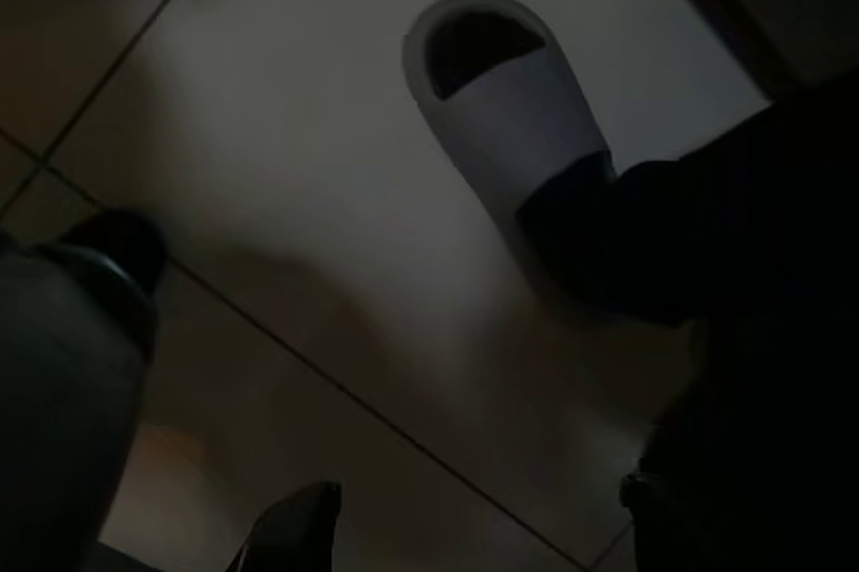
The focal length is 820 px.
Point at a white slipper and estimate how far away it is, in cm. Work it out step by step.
Pixel: (507, 121)
Edge pixels: (450, 160), (575, 76)
Size in the image = √((575 - 450)² + (160 - 76)²) = 151 px
Physical size ≈ 9.9 cm
Distance = focal length · physical size / size in the image = 820 · 9.9 / 151 = 53.8 cm
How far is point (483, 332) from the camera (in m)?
0.632
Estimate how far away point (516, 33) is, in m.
0.544
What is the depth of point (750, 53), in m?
0.624
